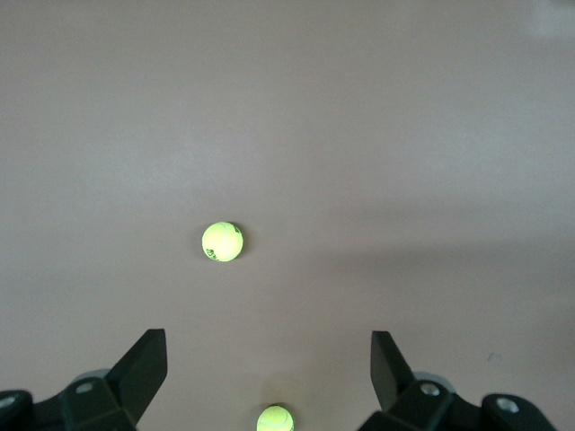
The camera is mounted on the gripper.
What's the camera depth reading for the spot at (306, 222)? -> 629 mm
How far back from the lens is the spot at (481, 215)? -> 627 mm
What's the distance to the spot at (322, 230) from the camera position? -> 630 mm
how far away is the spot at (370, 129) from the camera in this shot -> 611 mm
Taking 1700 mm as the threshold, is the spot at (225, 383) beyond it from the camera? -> nope
